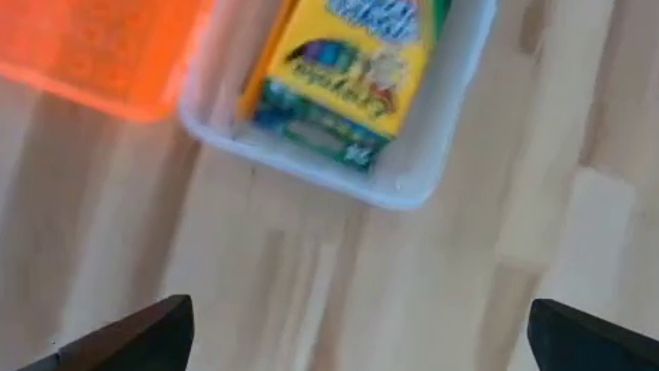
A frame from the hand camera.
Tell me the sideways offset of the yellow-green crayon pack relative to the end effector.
Left 5 millimetres.
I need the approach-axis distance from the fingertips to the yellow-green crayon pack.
149 millimetres.
